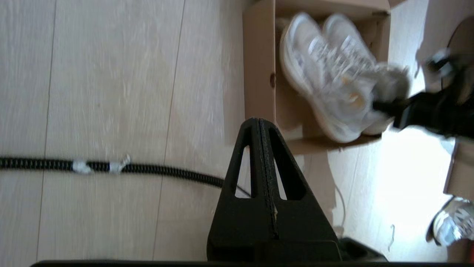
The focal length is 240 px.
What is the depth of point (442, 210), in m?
1.067
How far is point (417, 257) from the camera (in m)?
1.035
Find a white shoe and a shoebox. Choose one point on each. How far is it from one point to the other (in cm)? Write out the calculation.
White shoe: pixel (316, 67), depth: about 49.4 cm
Shoebox: pixel (289, 110), depth: about 61.6 cm
Offset across the image: about 8.2 cm
Depth offset = 61.6 - 49.4 = 12.2 cm
Straight-line distance = sqrt(offset across the image^2 + depth offset^2) = sqrt(8.2^2 + 12.2^2) = 14.7 cm
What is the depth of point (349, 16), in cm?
56.4
